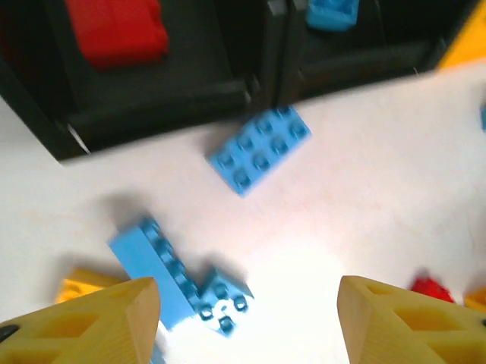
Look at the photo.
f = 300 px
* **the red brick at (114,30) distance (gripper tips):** 14.4 centimeters.
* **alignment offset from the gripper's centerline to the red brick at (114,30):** Left: 6.9 centimeters; up: 7.6 centimeters.
